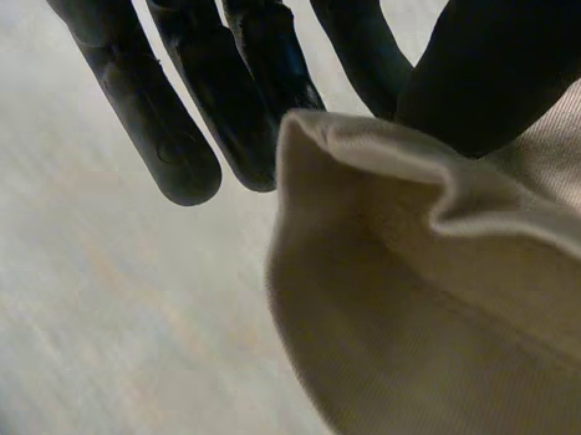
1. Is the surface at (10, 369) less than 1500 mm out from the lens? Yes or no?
yes
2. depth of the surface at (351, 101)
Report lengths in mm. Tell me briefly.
Around 742 mm.
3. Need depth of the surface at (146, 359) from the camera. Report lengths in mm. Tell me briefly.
Roughly 678 mm.
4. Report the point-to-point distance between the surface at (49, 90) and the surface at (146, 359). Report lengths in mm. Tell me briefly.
About 427 mm.
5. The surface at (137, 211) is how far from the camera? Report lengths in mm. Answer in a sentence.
It's roughly 713 mm from the lens.
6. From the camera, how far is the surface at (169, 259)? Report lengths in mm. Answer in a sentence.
I'd say 700 mm.
